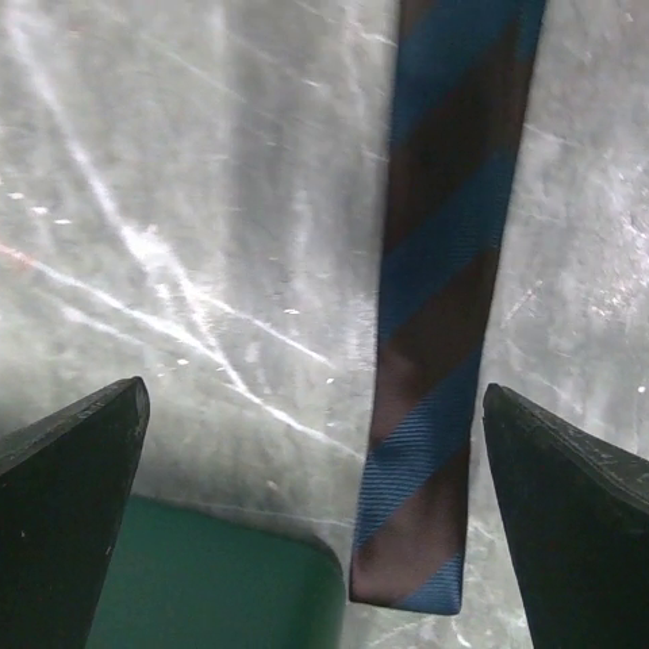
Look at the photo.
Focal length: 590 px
Input: What distance is the green divided tray seen at (218, 584) from the robot's fingertips? Use centimeters.
Output: 10.6 cm.
